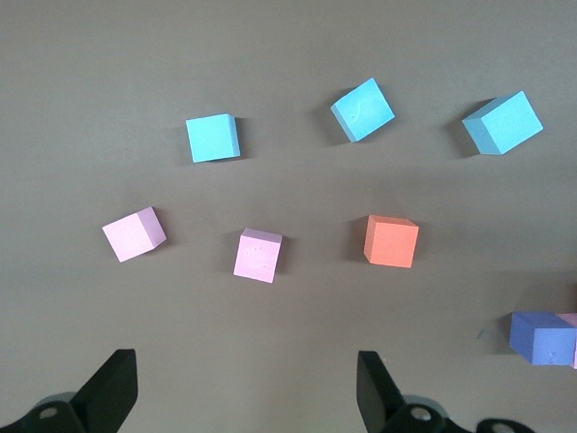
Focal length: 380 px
the pink block at 136,233 distance from fingertips (inches): 17.5
Vertical gripper aim correction toward the light blue block at 362,110 (wrist cam): up
finger alignment to the orange block at 390,236 (inches; count right and up as positive): 7.1, 0.8
